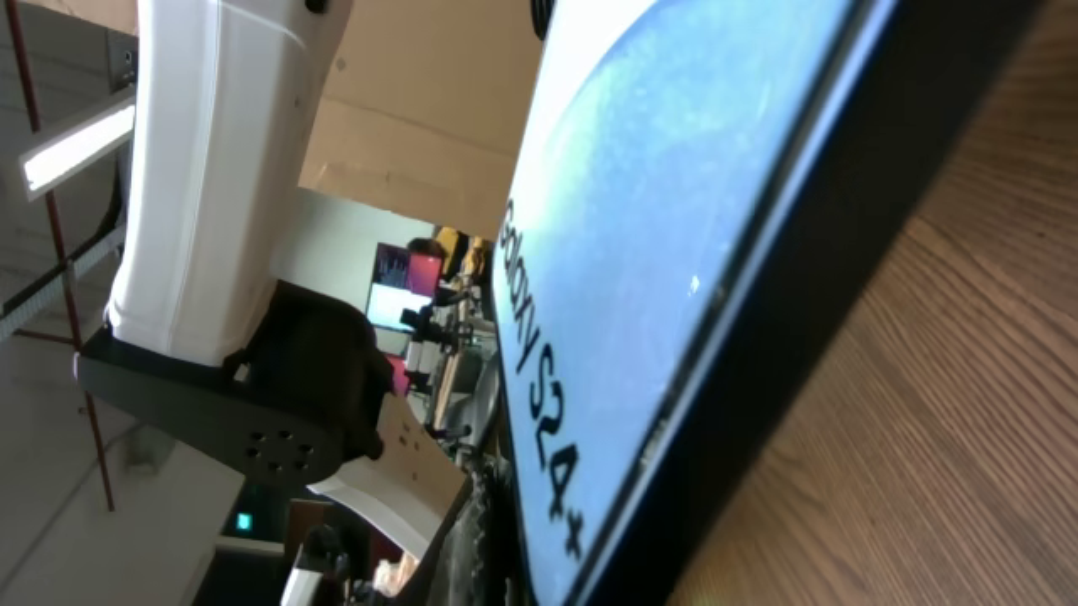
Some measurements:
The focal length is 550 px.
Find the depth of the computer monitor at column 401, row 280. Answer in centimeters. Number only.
321.5
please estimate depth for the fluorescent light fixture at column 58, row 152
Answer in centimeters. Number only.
240.2
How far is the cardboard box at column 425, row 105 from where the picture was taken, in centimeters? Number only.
78.2
